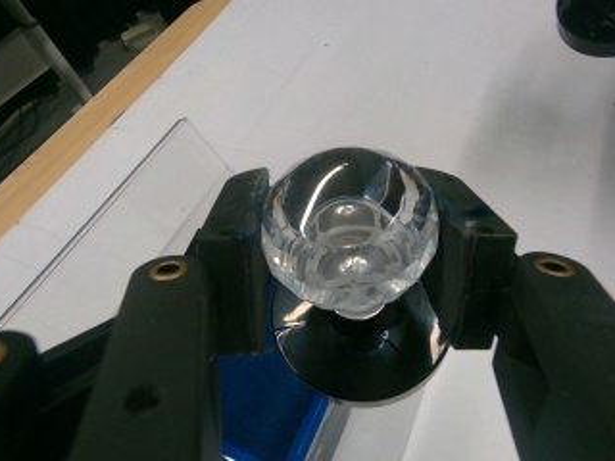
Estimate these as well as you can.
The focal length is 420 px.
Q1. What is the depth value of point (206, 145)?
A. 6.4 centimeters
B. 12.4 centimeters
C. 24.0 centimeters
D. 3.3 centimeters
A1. C

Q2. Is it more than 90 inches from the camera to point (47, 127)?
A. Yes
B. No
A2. B

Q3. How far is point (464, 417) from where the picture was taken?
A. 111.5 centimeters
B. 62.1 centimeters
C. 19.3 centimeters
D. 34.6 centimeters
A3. C

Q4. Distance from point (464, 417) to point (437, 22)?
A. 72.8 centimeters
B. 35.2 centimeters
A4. B

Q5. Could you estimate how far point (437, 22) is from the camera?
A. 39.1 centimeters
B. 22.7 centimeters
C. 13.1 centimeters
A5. A

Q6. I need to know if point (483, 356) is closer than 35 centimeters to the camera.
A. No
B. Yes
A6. B

